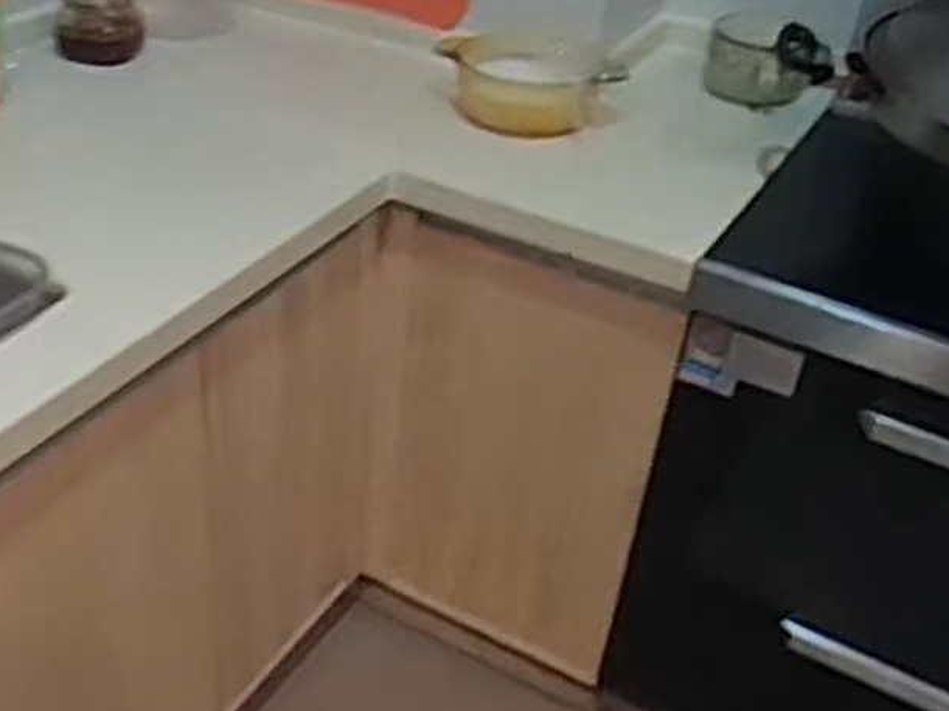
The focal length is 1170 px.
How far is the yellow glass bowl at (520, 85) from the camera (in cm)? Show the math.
Edge pixels: (454, 74), (628, 77)
Physical size ~ 22.0 cm
Size in the image = sqrt((628 - 454)**2 + (77 - 74)**2) = 174 px
Distance from the camera = focal length * physical size / size in the image = 1170 * 22.0 / 174 = 147.9 cm
